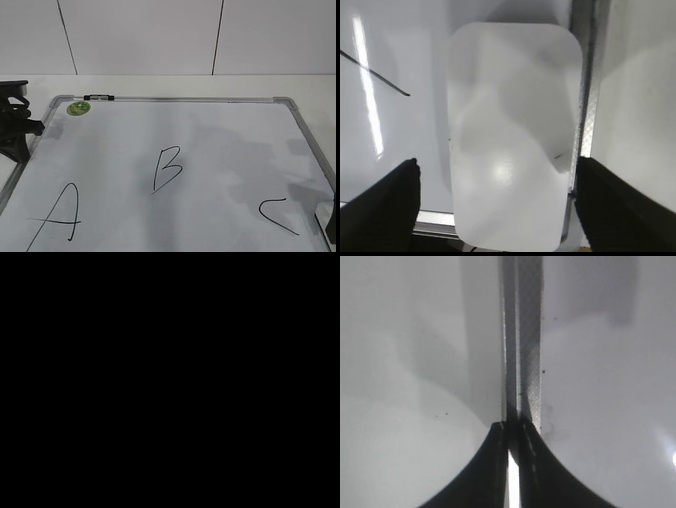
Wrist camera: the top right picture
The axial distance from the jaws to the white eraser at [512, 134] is 1.7 centimeters.
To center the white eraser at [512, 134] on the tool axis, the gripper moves 0.8 centimeters right and 1.1 centimeters up.
